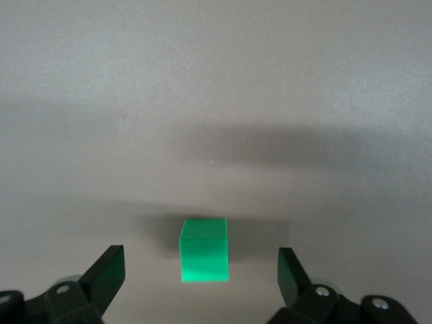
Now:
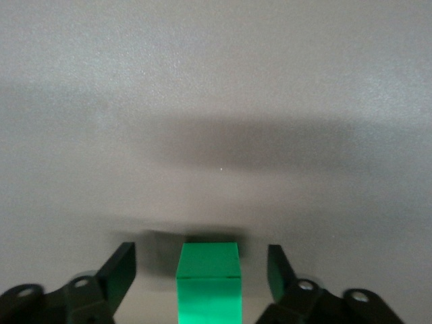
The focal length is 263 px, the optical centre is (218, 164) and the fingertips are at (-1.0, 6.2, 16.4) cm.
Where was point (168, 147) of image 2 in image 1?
[173, 146]
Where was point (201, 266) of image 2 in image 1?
[198, 234]
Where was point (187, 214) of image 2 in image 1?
[188, 198]
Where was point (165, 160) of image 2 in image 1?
[170, 156]
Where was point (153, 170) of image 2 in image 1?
[161, 164]
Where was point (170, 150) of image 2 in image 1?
[175, 148]
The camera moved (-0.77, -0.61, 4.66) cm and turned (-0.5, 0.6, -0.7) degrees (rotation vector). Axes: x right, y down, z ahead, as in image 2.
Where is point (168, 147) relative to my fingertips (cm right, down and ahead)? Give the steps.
In image 1: (173, 146)
Lens distortion: small
Without the rotation = (173, 146) rotated by (0.5, -0.6, 0.7) degrees = (170, 143)
Disparity in y = 143 − 147 = -4 px, too small to triangulate
Depth by eye ≈ 14.7 cm
Right of the camera = (x − centre x) × depth / focal length = (168 − 218) × 14.7 / 263 = -2.8 cm
Down from the camera = (y − centre y) × depth / focal length = (147 − 164) × 14.7 / 263 = -1.0 cm
Offset = (right, down, depth) − fingertips = (-2.8, -1.0, 14.7) − (-1.0, 6.2, 16.4) = (-1.8, -7.2, -1.7) cm
Is that point where the fingertips would close? no
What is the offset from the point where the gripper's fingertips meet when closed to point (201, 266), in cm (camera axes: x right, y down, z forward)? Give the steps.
In image 1: (198, 234)
Lens distortion: small
Without the rotation = (198, 234) rotated by (0.5, -0.6, 0.7) degrees = (194, 231)
Disparity in y = 231 − 266 = -35 px
Pixels from centre = 231 − 164 = 67 px
Depth = (focal length × move down − pixels from centre × move ahead) / disparity = (263 × (-0.61) − 67 × 4.66) / (-35) = (-160.43 − 312.22) / (-35) = -472.65 / (-35) = 13.5 cm
Right of the camera = (x − centre x) × depth / focal length = (201 − 218) × 13.5 / 263 = -0.9 cm
Down from the camera = (y − centre y) × depth / focal length = (266 − 164) × 13.5 / 263 = 5.2 cm
Offset = (right, down, depth) − fingertips = (-0.9, 5.2, 13.5) − (-1.0, 6.2, 16.4) = (0.1, -1.0, -2.9) cm
Is that point where the fingertips would close? maybe
